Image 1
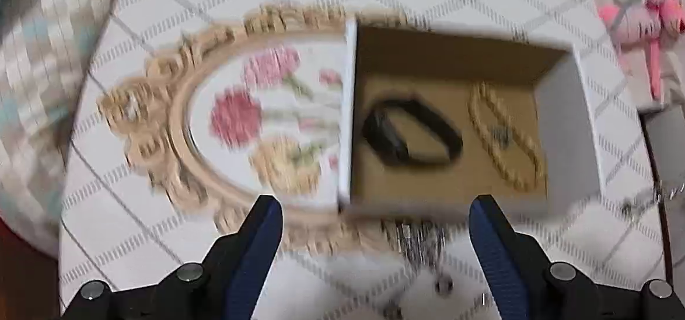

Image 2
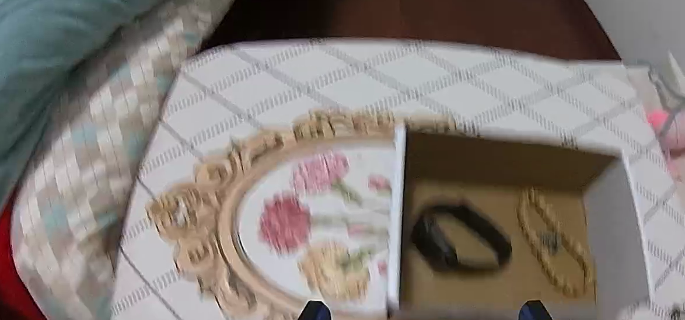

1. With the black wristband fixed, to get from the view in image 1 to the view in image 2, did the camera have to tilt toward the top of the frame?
yes
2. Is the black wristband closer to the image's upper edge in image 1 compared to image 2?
yes
